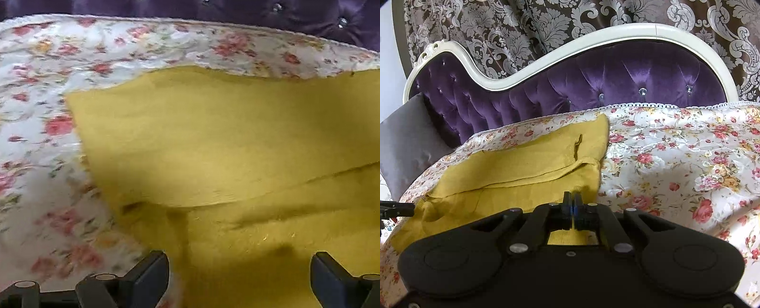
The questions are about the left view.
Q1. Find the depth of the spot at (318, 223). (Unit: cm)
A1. 19 centimeters

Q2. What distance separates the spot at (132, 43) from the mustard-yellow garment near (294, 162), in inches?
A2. 9 inches

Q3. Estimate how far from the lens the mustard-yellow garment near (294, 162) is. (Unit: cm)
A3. 23 centimeters

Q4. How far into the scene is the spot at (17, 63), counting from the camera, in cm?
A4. 33 centimeters

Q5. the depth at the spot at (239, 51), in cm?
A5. 39 centimeters

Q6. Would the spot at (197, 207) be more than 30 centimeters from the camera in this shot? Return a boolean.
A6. False

